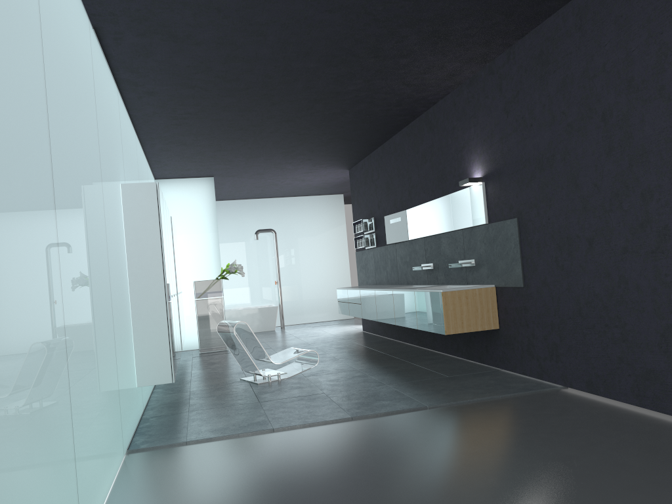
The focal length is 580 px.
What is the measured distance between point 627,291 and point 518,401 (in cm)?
150

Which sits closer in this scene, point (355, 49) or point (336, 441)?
point (336, 441)

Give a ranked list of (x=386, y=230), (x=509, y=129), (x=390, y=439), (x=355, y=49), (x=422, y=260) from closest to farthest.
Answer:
(x=390, y=439) < (x=355, y=49) < (x=509, y=129) < (x=422, y=260) < (x=386, y=230)

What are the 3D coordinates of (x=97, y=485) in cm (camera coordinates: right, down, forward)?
(-153, 142, 373)

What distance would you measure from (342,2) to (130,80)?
281 centimetres

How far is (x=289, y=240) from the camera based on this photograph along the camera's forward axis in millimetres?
17150

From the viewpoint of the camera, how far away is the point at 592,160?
17.7ft

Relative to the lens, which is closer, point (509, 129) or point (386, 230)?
point (509, 129)

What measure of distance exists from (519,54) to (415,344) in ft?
17.8

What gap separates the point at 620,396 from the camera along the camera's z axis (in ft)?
17.4

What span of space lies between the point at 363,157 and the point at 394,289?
170 inches

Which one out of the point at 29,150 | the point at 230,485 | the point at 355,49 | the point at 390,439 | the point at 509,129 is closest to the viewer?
the point at 29,150

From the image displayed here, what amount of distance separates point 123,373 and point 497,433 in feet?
11.0

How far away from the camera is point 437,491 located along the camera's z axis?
3656 millimetres

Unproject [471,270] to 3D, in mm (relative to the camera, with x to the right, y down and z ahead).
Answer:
(1848, 82, 7935)

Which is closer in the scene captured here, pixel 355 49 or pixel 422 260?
pixel 355 49

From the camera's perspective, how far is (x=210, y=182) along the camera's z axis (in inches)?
508

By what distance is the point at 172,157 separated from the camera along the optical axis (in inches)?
423

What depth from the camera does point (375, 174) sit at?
38.6ft

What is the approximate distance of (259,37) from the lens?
227 inches

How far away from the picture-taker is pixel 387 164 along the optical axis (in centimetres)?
1098

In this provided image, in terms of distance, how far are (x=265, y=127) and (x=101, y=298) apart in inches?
210

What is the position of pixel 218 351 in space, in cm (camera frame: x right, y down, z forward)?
(-244, 180, 1205)
